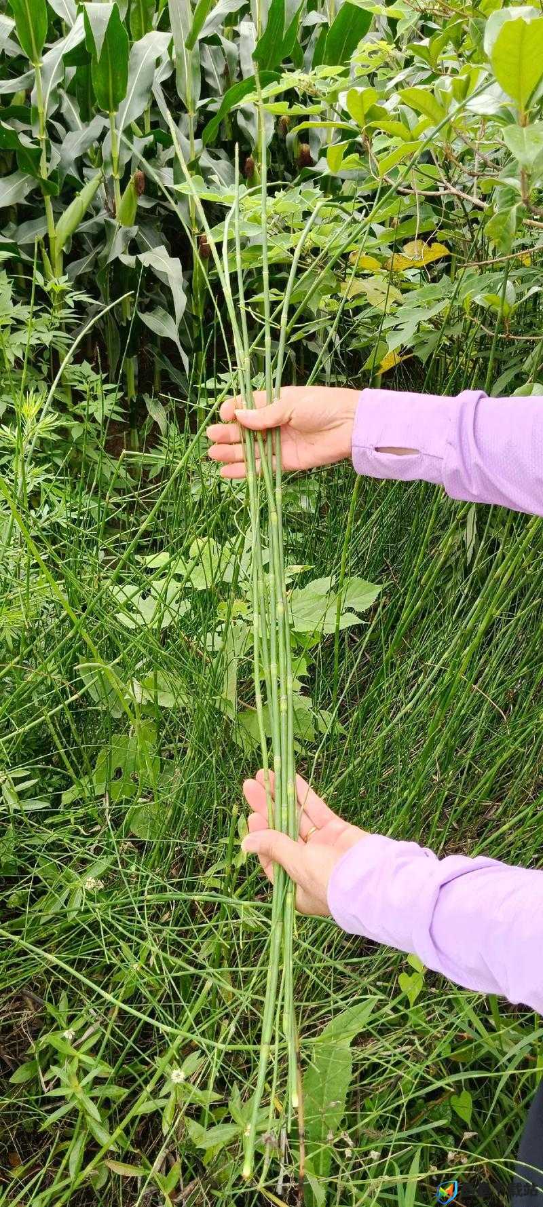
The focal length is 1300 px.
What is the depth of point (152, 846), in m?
1.725
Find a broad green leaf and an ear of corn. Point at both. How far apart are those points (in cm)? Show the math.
Broad green leaf: at (330, 1083), depth ≈ 143.7 cm
Ear of corn: at (76, 212), depth ≈ 288.6 cm
Gap across the image ≈ 148.2 cm
Depth gap = 288.6 − 143.7 = 144.9 cm
Total distance = √(gap across the image² + depth gap²) = √(148.2² + 144.9²) = 207.3 cm
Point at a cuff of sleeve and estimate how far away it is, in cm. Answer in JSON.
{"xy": [384, 890], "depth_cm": 127.8}
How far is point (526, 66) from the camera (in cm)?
122.3
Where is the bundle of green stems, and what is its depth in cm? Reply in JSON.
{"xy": [265, 637], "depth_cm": 148.9}
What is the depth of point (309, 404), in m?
1.580
